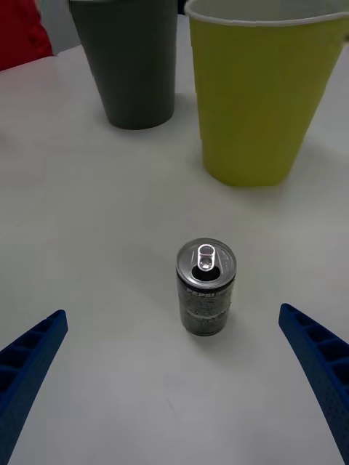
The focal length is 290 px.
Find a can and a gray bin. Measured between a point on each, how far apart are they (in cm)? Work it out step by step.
Can: at (206, 291), depth ≈ 23.0 cm
Gray bin: at (134, 65), depth ≈ 50.9 cm
Difference across the image ≈ 36.4 cm
Depth difference = 50.9 − 23.0 = 27.9 cm
Straight-line distance = √(difference across the image² + depth difference²) = √(36.4² + 27.9²) = 45.9 cm
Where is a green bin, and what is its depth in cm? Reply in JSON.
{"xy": [262, 109], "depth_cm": 35.2}
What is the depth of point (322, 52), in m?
0.302
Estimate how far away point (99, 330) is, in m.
0.305
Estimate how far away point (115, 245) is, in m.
0.388
